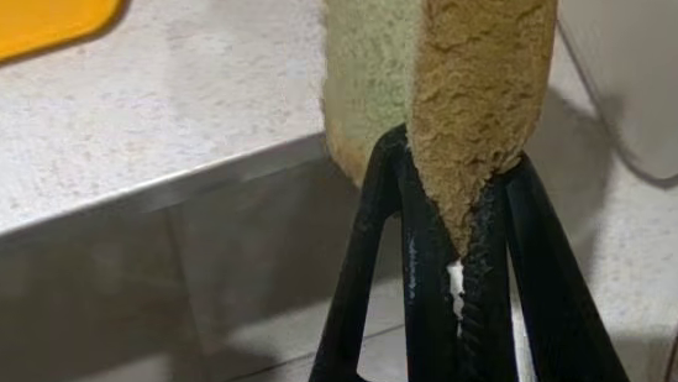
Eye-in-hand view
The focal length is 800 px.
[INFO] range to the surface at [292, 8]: 491 millimetres.
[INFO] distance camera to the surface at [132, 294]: 1342 millimetres.
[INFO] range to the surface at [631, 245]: 423 millimetres.
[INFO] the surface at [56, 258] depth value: 1379 millimetres.
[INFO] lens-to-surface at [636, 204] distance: 430 millimetres.
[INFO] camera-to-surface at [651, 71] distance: 346 millimetres.
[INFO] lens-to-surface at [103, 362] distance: 1300 millimetres.
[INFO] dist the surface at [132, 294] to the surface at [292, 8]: 952 millimetres.
